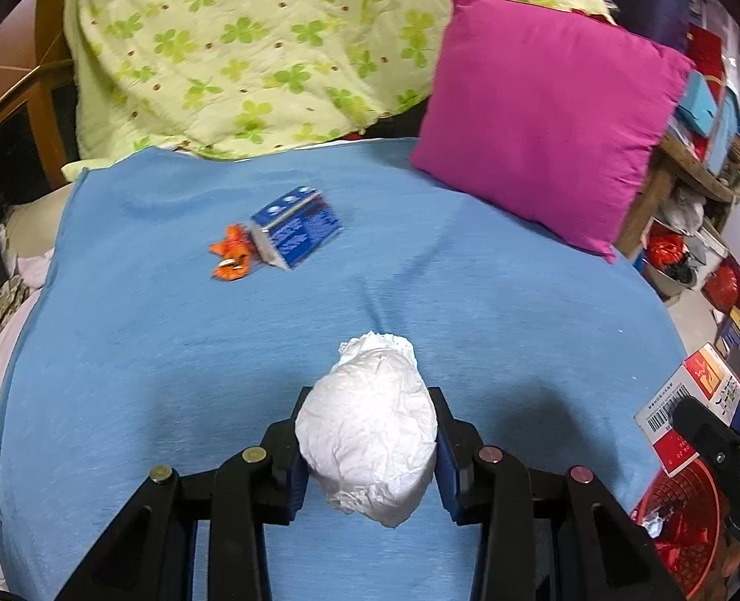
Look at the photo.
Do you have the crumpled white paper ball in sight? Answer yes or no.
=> yes
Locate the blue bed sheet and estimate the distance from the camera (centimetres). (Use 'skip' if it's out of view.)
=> column 163, row 374, 24.1 centimeters
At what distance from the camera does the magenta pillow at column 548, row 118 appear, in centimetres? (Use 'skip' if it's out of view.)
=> 30.8 centimeters
